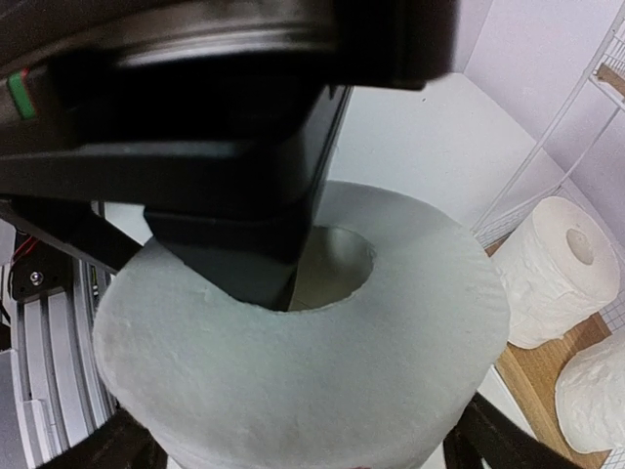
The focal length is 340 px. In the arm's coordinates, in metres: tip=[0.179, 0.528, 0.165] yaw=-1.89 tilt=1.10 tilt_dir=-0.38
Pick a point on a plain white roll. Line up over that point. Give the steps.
Plain white roll: pixel (356, 381)
Where the gripper would land: (303, 406)
Error right in the image ~ 0.004 m
Error up in the image ~ -0.002 m
Image right, in the arm's axes = (cos(yaw), sin(yaw)) = (cos(-1.89), sin(-1.89)) = (-0.314, -0.949)
Image up, in the arm's axes = (-sin(yaw), cos(yaw)) = (0.949, -0.314)
Move = error right * image right + error up * image up = 0.004 * (-0.314, -0.949) + (-0.002) * (0.949, -0.314) = (-0.003, -0.003) m
Goal = tip + move = (0.179, 0.528) + (-0.003, -0.003) = (0.176, 0.525) m
Distance to move = sqrt((-0.003)**2 + (-0.003)**2) = 0.004 m
Already lined up (within 0.02 m)? 0.004 < 0.02, so yes
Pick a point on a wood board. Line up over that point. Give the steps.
Wood board: pixel (530, 371)
Where the gripper would land: (303, 406)
Error right in the image ~ 0.238 m
Error up in the image ~ 0.028 m
Image right, in the arm's axes = (cos(yaw), sin(yaw)) = (cos(-1.89), sin(-1.89)) = (-0.314, -0.949)
Image up, in the arm's axes = (-sin(yaw), cos(yaw)) = (0.949, -0.314)
Move = error right * image right + error up * image up = 0.238 * (-0.314, -0.949) + 0.028 * (0.949, -0.314) = (-0.048, -0.235) m
Goal = tip + move = (0.179, 0.528) + (-0.048, -0.235) = (0.131, 0.293) m
Distance to move = sqrt((-0.048)**2 + (-0.235)**2) = 0.240 m
Already lined up (within 0.02 m)? 0.240 >= 0.02, so no
